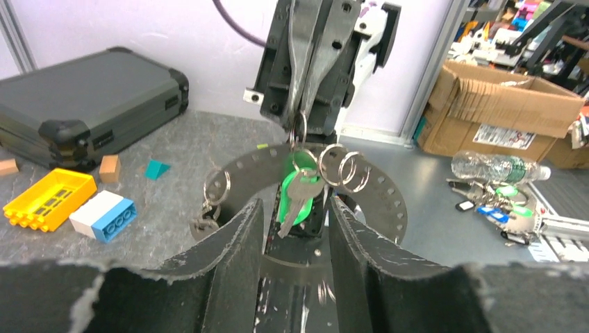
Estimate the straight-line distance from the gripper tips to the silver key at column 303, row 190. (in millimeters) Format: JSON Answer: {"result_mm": 20}
